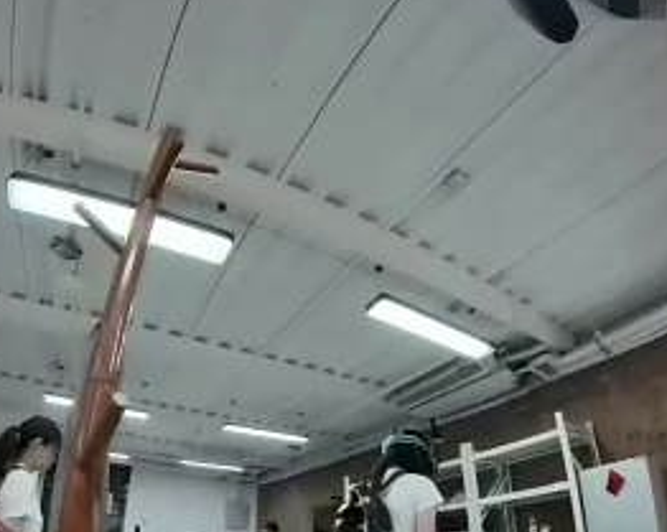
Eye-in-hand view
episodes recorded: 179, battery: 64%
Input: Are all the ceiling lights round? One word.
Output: No
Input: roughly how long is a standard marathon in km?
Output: About 42.2 km
Input: the coat rack at (x=105, y=426) further from lens than the surface at (x=418, y=383)
Reply YES or NO.
Output: NO
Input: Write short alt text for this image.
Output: Upward view of a workshop-like room with a branched wooden pole, ceiling lights and two people in white tops.
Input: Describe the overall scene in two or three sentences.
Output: It's an indoor space seen from a low angle, with a pale paneled ceiling and several rectangular lights. A brown wooden pole with short branches rises on the left, and white metal shelving stands by a brown wall on the right. Two people in white tops are partly visible near the bottom, one wearing a backpack.
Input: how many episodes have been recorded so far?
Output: 179 episodes have been recorded so far.
